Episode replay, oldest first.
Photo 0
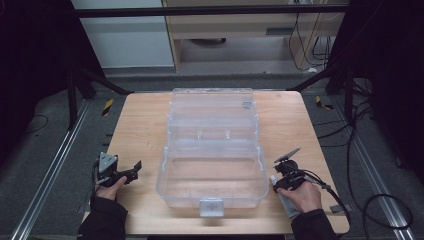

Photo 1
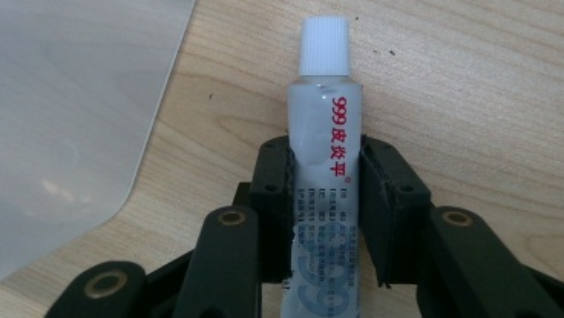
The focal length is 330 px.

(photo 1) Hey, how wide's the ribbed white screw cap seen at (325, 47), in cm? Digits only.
1.2

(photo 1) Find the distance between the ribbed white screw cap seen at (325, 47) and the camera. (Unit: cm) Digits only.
8.3

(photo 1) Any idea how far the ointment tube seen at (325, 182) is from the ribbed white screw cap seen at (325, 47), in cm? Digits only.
3.4

